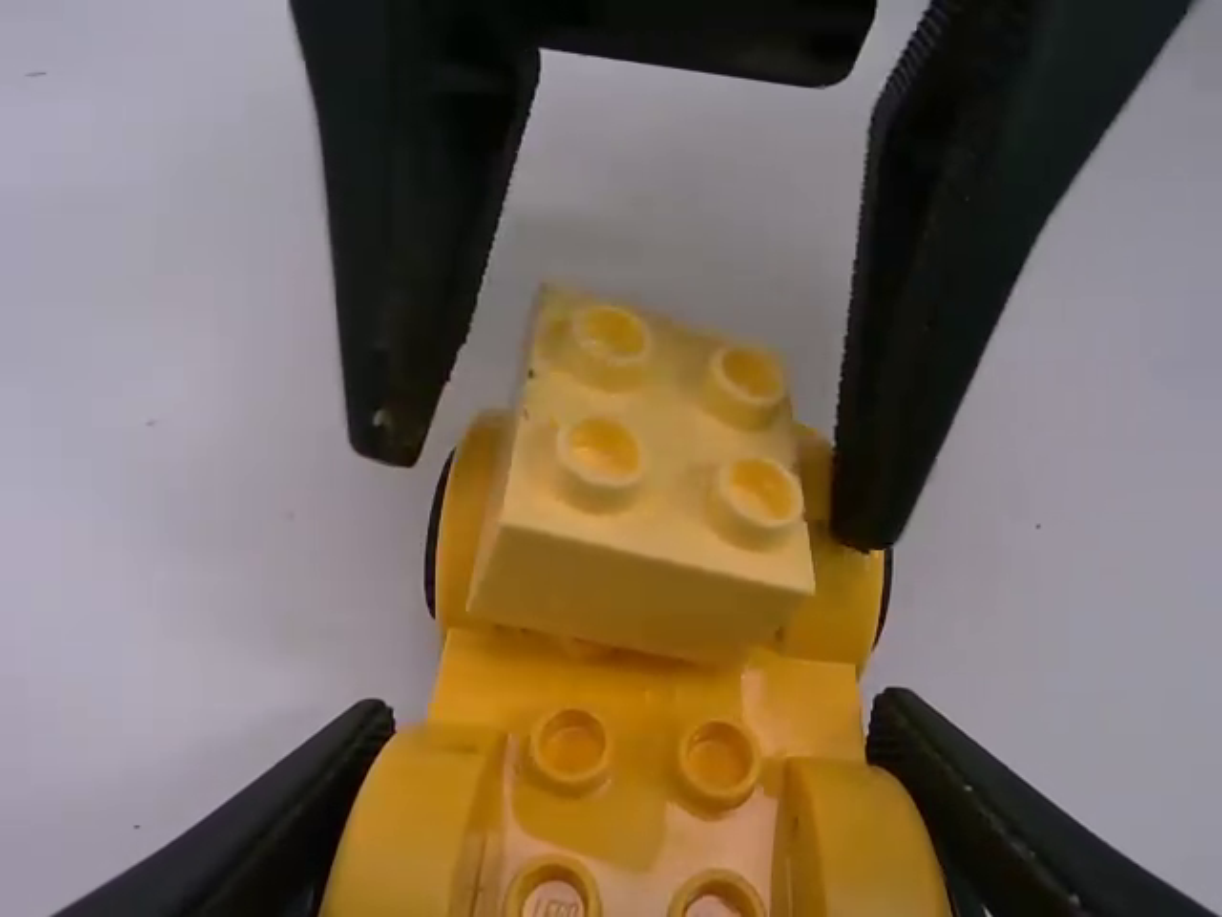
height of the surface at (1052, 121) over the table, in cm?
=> Roughly 7.7 centimetres.
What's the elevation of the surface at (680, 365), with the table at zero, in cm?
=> Roughly 4.7 centimetres.
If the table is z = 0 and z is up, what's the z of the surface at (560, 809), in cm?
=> Roughly 2.0 centimetres.
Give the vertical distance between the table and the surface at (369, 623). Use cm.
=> Roughly 0.0 centimetres.
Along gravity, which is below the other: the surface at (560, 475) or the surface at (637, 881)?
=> The surface at (637, 881).
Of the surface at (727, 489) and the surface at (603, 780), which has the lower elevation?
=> The surface at (603, 780).
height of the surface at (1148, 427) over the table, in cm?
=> Roughly 0.0 centimetres.
